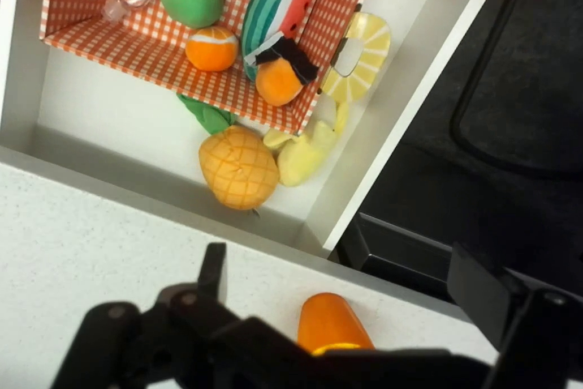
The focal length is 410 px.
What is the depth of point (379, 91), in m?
0.474
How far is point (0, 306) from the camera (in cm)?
44.3
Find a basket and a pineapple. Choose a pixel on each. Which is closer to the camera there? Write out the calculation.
Basket: pixel (156, 65), depth ≈ 40.7 cm
Pineapple: pixel (239, 167), depth ≈ 45.5 cm
Depths: 40.7 < 45.5
Answer: basket
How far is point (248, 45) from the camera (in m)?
0.416
